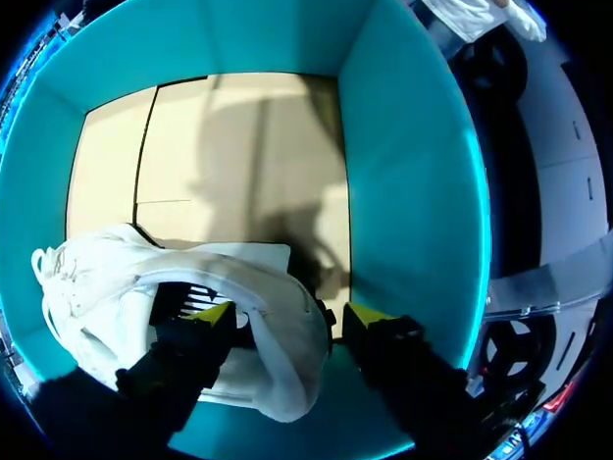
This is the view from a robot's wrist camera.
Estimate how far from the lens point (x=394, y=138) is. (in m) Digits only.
0.112
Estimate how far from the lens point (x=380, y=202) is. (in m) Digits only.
0.137
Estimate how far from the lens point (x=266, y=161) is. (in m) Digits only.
0.178
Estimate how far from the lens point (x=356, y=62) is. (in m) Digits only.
0.140
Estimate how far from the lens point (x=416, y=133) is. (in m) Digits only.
0.092
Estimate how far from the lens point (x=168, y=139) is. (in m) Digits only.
0.160
